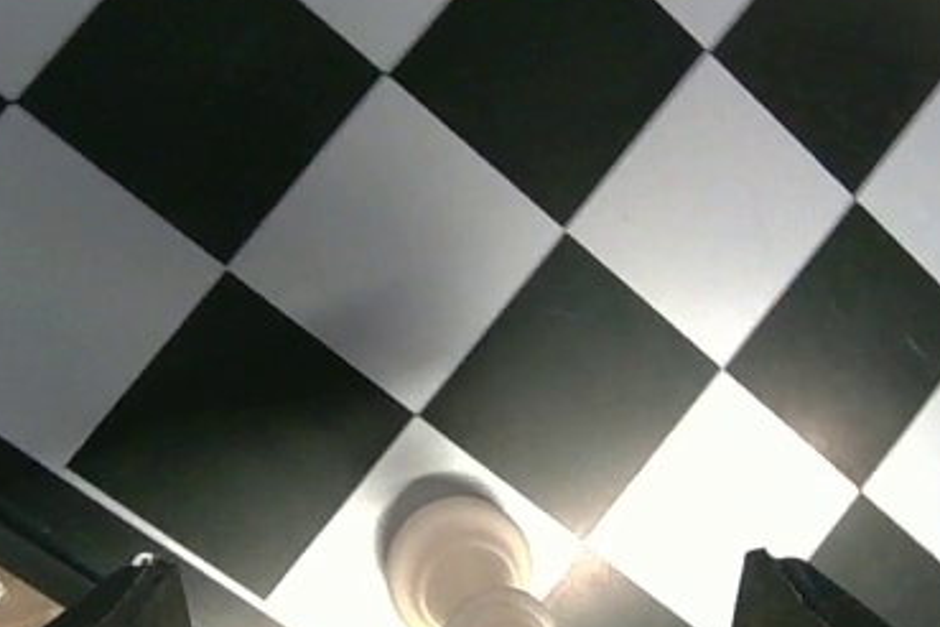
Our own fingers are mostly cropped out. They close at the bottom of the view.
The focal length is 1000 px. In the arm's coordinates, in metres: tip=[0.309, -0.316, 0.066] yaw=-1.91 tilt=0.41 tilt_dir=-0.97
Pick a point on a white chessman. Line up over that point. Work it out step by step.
White chessman: at (457, 559)
Where the gripper would land: (390, 488)
Error right in the picture ≈ 0.006 m
Error up in the picture ≈ -0.006 m
Picture right, in the arm's axes = (cos(yaw), sin(yaw)) = (cos(-1.91), sin(-1.91)) = (-0.333, -0.943)
Picture up, in the arm's axes = (-sin(yaw), cos(yaw)) = (0.943, -0.333)
Move = error right × picture right + error up × picture up = 0.006 × (-0.333, -0.943) + (-0.006) × (0.943, -0.333) = (-0.008, -0.004) m
Goal = tip + move = (0.309, -0.316) + (-0.008, -0.004) = (0.301, -0.320) m
Length of the move = √((-0.008)² + (-0.004)²) = 0.009 m
Already lined up (within 0.02 m)? 0.009 < 0.02, so yes
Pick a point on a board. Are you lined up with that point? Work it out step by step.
Board: at (240, 93)
Where the gripper would land: (390, 488)
Error right in the picture ≈ -0.017 m
Error up in the picture ≈ 0.052 m
Picture right, in the arm's axes = (cos(yaw), sin(yaw)) = (cos(-1.91), sin(-1.91)) = (-0.333, -0.943)
Picture up, in the arm's axes = (-sin(yaw), cos(yaw)) = (0.943, -0.333)
Move = error right × picture right + error up × picture up = -0.017 × (-0.333, -0.943) + 0.052 × (0.943, -0.333) = (0.055, -0.001) m
Goal = tip + move = (0.309, -0.316) + (0.055, -0.001) = (0.364, -0.317) m
Length of the move = √(0.055² + (-0.001)²) = 0.055 m
Lined up (within 0.02 m)? 0.055 ≥ 0.02, so no
